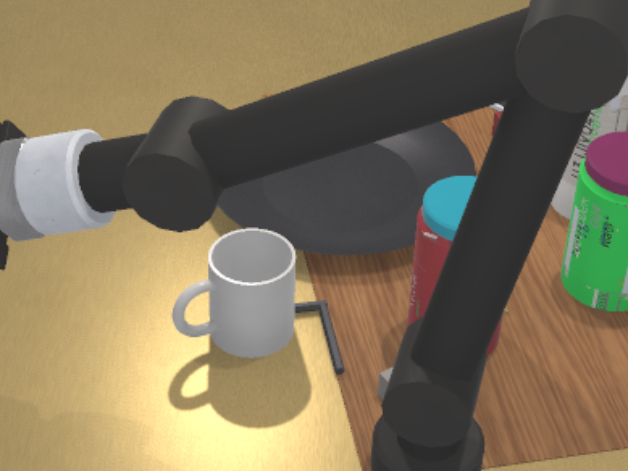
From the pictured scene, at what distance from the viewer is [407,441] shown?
1.025m

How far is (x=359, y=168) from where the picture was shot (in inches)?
53.45

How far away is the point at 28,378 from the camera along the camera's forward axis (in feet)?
3.729

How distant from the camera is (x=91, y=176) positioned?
0.955 meters

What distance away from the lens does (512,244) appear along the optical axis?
0.882m

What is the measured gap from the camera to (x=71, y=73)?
4.866 feet

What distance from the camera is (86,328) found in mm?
1183

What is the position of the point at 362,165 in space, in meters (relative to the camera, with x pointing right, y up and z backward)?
(0.048, 0.070, -1.362)

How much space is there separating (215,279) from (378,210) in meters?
0.240

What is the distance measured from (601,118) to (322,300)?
0.303 metres

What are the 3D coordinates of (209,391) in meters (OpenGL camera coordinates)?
(-0.085, -0.126, -1.129)

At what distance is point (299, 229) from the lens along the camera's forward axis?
1.276 metres

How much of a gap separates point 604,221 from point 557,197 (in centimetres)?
16.8

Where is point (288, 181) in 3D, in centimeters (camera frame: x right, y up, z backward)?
(-2.5, 5.3, -133.8)

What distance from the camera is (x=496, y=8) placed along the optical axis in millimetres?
1619
